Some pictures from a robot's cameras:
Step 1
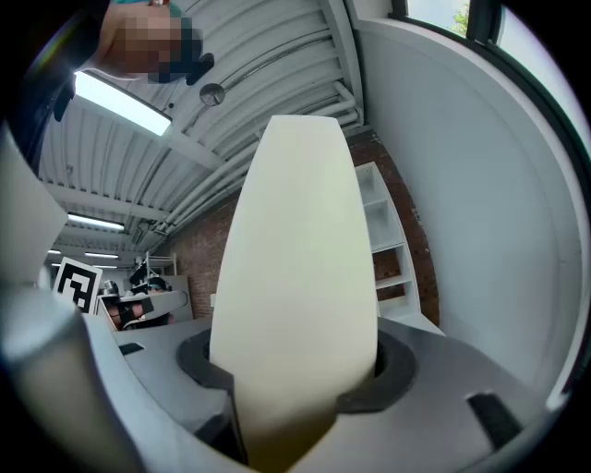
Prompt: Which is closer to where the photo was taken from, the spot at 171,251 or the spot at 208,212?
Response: the spot at 208,212

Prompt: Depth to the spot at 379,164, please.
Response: about 124 cm

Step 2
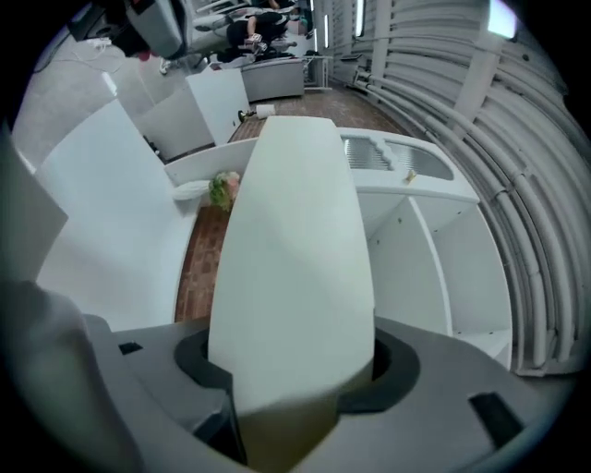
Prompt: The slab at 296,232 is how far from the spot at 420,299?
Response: about 33 cm

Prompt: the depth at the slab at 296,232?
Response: about 7 cm

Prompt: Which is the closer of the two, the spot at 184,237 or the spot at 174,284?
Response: the spot at 174,284

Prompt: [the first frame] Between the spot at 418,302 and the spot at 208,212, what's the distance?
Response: about 289 cm

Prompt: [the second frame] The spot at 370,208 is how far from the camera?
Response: about 32 cm

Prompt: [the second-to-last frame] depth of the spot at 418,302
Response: about 71 cm

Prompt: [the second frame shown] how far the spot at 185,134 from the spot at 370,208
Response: about 129 cm

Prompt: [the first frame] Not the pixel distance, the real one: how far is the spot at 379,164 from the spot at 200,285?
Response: about 300 cm

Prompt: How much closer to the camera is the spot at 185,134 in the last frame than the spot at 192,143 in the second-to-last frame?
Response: 52 cm

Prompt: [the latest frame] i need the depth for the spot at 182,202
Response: about 58 cm

